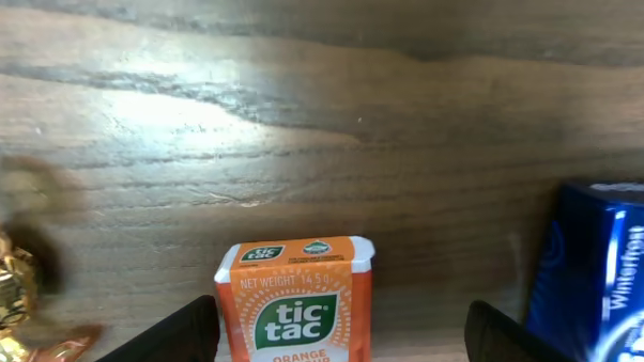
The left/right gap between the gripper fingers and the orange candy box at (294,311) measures 0.9 centimeters left.
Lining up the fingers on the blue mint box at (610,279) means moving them 6.4 centimeters right and 2.2 centimeters up.
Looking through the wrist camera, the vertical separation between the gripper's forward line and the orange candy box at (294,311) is 1.2 centimeters up.
